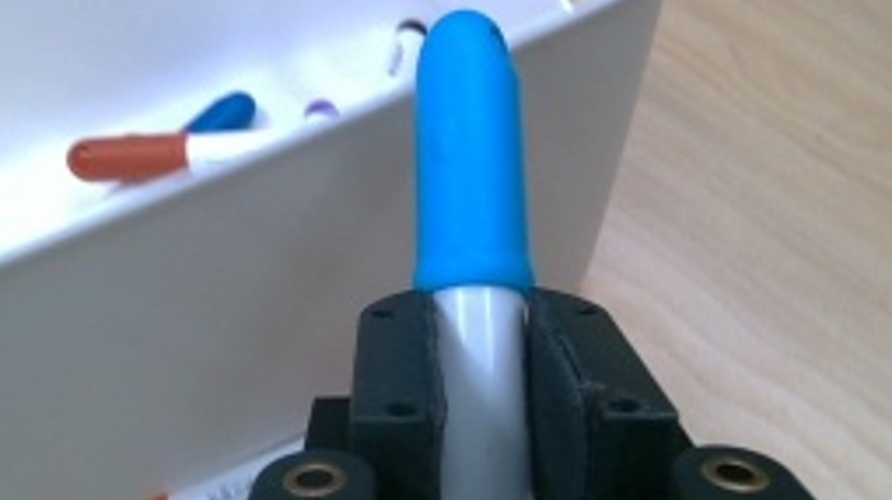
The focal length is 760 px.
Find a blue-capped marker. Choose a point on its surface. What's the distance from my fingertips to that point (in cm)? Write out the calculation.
Where the fingertips would meet: pixel (471, 341), depth ≈ 11.2 cm
Blue-capped marker: pixel (470, 180), depth ≈ 9.8 cm
Ahead = object depth - fingertip depth = 9.8 - 11.2 = -1.4 cm
Right of the fingertips ≈ -0.1 cm
Down from the fingertips ≈ -2.2 cm
Distance = √(ahead² + right² + down²) = √((-1.4)² + (-0.1)² + (-2.2)²) = 2.6 cm
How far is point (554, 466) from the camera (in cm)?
8.2
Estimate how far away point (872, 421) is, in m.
0.240
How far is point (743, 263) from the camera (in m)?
0.270
